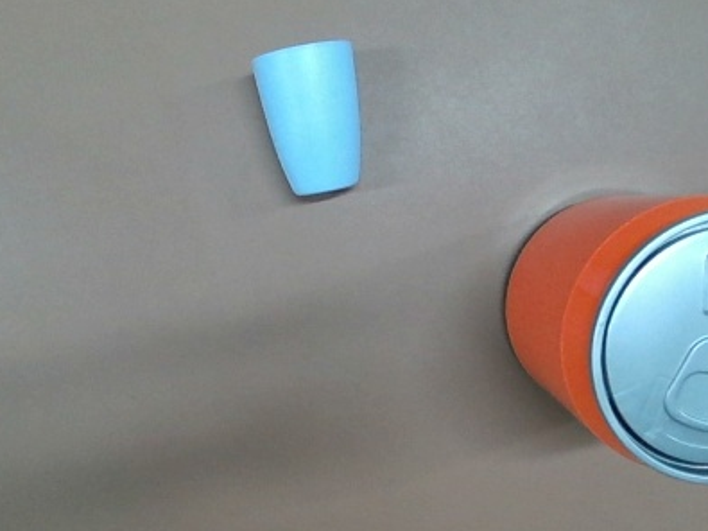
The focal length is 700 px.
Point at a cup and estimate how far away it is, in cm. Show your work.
Pixel: (307, 83)
Edges: (300, 46), (325, 193)
Size in the image = √((325 − 300)² + (193 − 46)²) = 149 px
Physical size ≈ 11.0 cm
Depth = focal length × physical size ÷ size in the image = 700 × 11.0 ÷ 149 = 51.7 cm
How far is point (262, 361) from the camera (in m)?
0.611
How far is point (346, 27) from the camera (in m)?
0.561
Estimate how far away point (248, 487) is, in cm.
63.4
